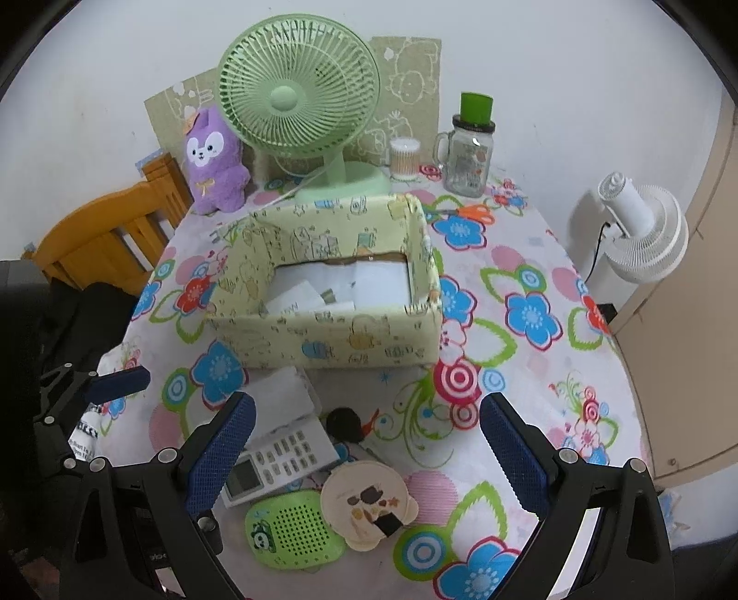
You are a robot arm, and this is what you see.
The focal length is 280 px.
Question: In three-dimensional space, how far apart are the point at (328, 335) and the point at (418, 461) (millimeters)? Roughly is fine. Say it as you would aloud.
Answer: one hundred thirty-nine millimetres

Question: i need the depth for the point at (328, 335)
Give it in millimeters. Roughly is fine. Say it as you would aloud.
Answer: two hundred twenty-seven millimetres

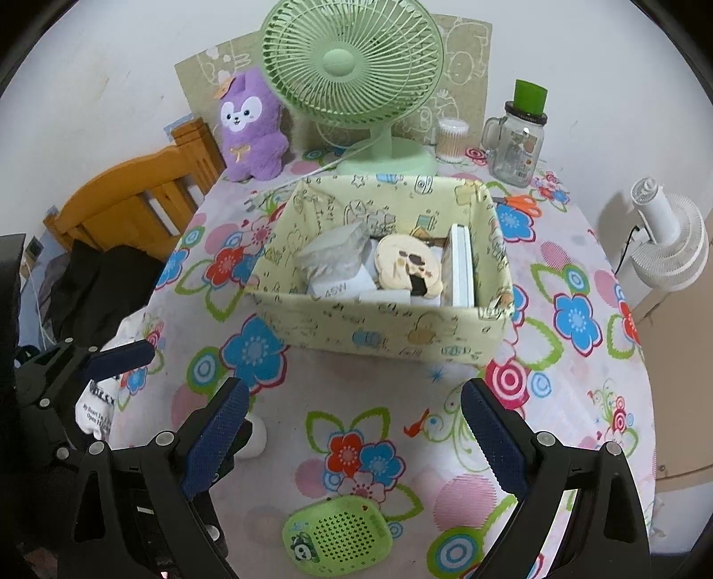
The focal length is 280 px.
Question: In three-dimensional space, how far apart are the point at (514, 451) and the point at (184, 124) (millimeters)? Roughly is fine. Say it as you would aloud.
Answer: six hundred fifty-seven millimetres

Question: i need the depth for the point at (257, 331)
Give it in millimeters. Roughly is fine. Say it as you would aloud.
Answer: two hundred ninety-one millimetres

